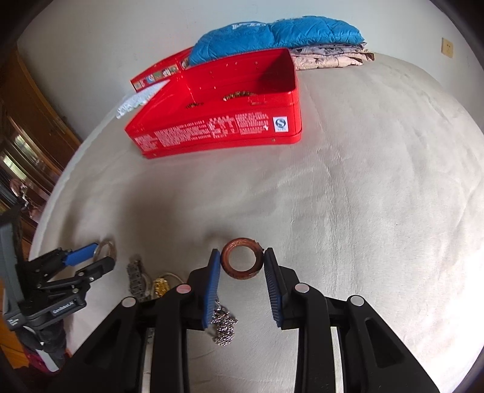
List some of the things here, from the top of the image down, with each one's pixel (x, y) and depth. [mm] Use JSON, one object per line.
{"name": "red box", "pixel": [251, 98], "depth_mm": 164}
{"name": "silver chain necklace", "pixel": [221, 329], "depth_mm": 124}

